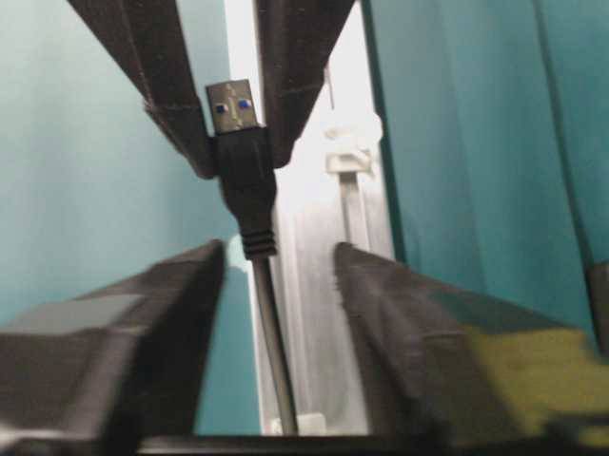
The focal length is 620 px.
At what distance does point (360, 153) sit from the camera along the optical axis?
0.25 metres

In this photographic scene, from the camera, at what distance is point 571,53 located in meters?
0.29

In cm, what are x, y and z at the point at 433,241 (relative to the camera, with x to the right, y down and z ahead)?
(5.8, 0.2, 27.2)

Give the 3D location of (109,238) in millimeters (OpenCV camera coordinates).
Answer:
(-84, 1, 274)

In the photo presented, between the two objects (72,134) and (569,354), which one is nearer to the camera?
(569,354)

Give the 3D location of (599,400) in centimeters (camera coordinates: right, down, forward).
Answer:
(3.5, 1.9, 7.2)

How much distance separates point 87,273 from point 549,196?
20.8 cm

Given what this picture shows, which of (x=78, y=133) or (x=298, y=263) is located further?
(x=78, y=133)

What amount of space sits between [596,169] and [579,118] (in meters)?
0.03

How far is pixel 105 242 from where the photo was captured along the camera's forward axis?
0.27m

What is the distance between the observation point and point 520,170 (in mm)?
279

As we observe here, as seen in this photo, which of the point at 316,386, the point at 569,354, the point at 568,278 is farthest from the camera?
the point at 568,278

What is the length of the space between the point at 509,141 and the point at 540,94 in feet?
0.09

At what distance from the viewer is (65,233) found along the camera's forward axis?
0.27m

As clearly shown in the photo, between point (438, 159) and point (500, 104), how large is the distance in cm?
4.0

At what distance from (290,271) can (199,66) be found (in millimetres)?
112

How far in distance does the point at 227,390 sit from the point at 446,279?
10.5 cm

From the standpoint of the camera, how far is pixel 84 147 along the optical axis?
282 mm

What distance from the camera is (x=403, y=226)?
27.4 centimetres

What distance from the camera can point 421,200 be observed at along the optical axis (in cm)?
27.6

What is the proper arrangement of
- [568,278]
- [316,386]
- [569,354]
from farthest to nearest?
[568,278] → [316,386] → [569,354]

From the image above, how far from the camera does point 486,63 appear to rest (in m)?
0.29
